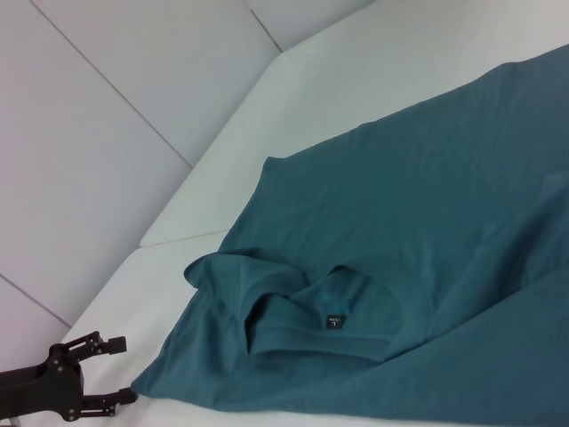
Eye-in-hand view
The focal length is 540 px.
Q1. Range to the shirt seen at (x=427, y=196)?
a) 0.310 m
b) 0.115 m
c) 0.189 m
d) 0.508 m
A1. d) 0.508 m

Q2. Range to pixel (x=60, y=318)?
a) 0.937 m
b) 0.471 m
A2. a) 0.937 m

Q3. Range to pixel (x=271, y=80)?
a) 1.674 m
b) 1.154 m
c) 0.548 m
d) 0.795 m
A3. b) 1.154 m

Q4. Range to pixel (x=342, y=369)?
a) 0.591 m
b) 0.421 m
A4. b) 0.421 m

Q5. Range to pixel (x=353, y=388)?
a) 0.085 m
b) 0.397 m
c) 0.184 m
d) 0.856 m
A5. b) 0.397 m

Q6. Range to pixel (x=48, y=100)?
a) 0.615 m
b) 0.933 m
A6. b) 0.933 m

